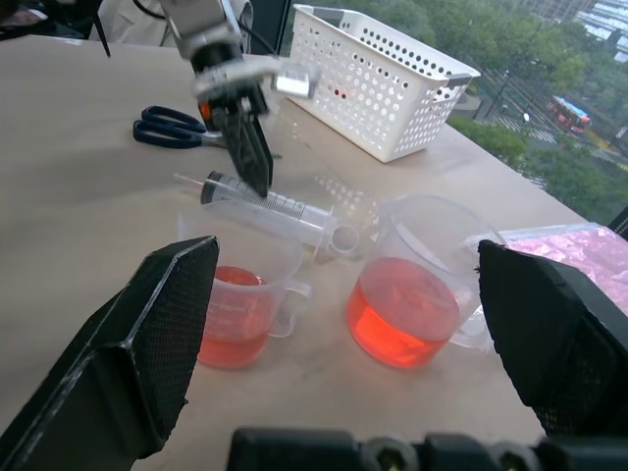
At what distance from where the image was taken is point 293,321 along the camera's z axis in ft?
0.95

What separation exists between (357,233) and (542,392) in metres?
0.32

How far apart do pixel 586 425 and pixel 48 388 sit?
3.29 inches

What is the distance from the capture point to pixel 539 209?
0.59 metres

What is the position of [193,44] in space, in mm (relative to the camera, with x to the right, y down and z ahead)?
(-95, -157, 314)

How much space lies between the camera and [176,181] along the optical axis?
0.39 meters

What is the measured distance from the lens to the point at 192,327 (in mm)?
84

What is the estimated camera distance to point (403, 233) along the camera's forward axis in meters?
0.26

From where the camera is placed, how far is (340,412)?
9.62 inches

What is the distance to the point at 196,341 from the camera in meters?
0.09

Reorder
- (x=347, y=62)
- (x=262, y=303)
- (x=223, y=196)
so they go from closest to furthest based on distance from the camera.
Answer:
(x=262, y=303) → (x=223, y=196) → (x=347, y=62)

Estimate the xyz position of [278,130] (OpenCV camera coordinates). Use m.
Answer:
(-0.043, -0.147, 0.539)

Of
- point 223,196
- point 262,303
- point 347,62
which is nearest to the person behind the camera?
point 262,303

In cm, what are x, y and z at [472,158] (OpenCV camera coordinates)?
(29.1, -13.7, 68.4)

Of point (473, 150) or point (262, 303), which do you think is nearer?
point (262, 303)

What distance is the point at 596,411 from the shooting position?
61 mm

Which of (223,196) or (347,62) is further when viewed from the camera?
(347,62)

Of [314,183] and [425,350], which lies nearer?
[425,350]

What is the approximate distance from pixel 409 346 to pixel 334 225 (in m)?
0.13

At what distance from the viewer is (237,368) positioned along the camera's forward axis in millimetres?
249

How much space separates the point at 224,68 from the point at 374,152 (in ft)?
0.94

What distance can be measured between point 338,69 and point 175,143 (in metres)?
0.26
